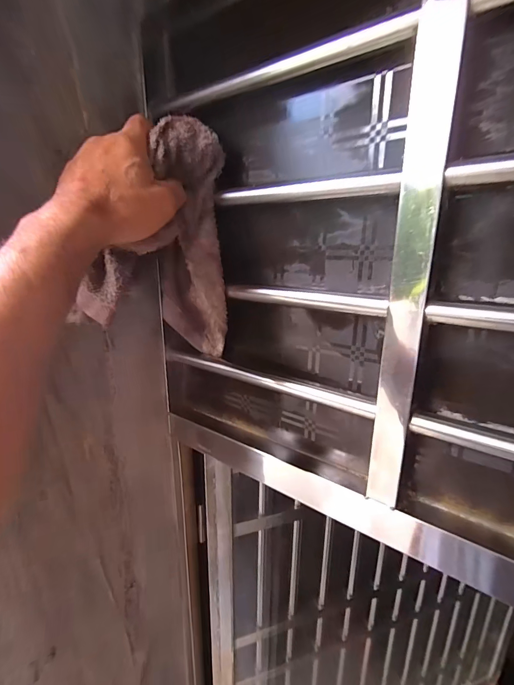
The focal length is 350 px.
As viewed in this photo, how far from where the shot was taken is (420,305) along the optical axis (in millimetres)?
242

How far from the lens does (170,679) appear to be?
1.835ft

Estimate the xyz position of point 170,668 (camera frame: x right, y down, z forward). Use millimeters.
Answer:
(-145, 543, 555)

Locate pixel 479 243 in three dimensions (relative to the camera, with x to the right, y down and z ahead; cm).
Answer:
(14.7, -6.5, 23.8)

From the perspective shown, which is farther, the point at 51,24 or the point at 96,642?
the point at 96,642

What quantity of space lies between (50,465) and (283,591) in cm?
48.1

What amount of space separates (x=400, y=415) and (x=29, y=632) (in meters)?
0.461

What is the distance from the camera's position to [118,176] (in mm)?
257

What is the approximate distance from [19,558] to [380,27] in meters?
0.544

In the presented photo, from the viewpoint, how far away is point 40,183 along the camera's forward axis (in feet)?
1.014

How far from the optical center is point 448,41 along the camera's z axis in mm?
208

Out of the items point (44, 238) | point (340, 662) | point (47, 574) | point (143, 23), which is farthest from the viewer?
point (340, 662)

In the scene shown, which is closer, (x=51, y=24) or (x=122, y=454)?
(x=51, y=24)

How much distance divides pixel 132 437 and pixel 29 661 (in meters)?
0.271

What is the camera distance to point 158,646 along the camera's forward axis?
0.529m

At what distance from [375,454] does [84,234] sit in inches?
10.80

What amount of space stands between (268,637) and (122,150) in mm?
788

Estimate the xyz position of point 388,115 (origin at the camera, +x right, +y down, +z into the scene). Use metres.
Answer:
(0.092, -0.159, 0.255)

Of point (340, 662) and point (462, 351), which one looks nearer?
point (462, 351)

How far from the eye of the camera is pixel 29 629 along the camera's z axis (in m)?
0.367

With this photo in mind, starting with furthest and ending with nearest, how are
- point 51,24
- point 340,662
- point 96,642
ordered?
point 340,662, point 96,642, point 51,24

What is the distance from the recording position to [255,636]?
0.607 m

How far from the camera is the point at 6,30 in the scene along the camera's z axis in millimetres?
272
